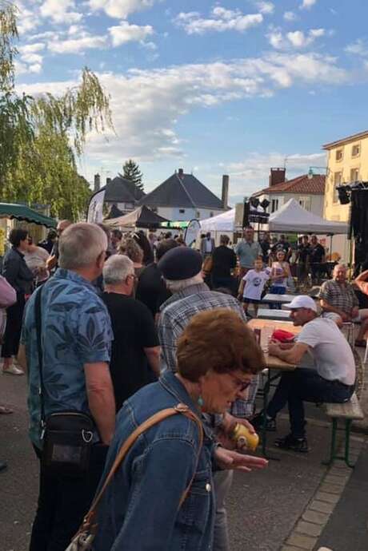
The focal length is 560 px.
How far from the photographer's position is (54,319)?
93.3 inches

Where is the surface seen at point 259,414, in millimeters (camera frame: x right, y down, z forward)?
(751, 1379, 5574)

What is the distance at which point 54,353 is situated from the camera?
2.38 m

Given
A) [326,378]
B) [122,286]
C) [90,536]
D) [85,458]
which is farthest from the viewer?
[326,378]

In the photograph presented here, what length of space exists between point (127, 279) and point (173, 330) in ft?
1.94

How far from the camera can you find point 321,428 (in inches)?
226

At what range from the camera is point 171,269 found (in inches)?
127

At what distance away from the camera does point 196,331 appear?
1.61m

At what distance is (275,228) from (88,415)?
16.8 meters

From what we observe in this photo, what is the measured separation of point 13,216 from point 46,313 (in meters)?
11.5

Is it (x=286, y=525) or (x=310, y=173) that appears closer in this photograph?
(x=286, y=525)

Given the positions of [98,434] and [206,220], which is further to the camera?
[206,220]

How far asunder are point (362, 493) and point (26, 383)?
3897 millimetres

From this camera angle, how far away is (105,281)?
11.3ft

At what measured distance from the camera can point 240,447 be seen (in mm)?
2273

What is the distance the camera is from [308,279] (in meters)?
21.4

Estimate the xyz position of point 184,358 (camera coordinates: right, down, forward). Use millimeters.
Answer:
(1, 233, 1563)

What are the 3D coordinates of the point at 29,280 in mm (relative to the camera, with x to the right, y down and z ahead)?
(-1885, 63, 6832)

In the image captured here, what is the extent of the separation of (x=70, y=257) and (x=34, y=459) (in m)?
2.62

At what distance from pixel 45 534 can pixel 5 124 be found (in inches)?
633

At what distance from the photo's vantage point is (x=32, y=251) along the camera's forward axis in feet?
25.0

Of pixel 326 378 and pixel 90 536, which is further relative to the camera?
pixel 326 378

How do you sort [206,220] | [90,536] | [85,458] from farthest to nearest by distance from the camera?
1. [206,220]
2. [85,458]
3. [90,536]
